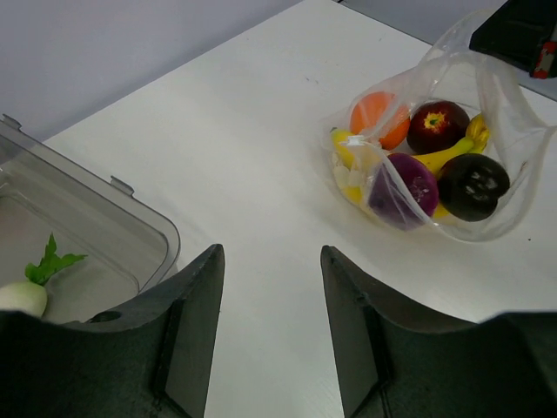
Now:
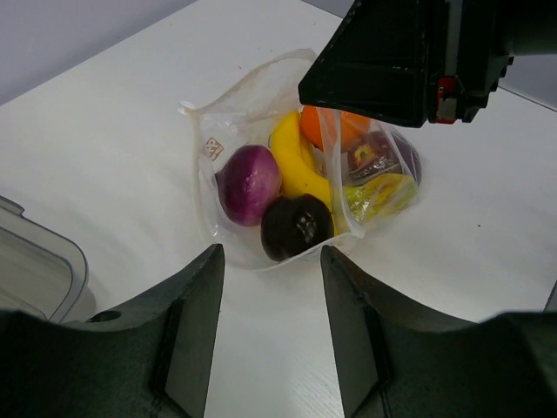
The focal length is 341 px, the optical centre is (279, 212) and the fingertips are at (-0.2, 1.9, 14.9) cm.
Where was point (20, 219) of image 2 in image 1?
[130, 199]
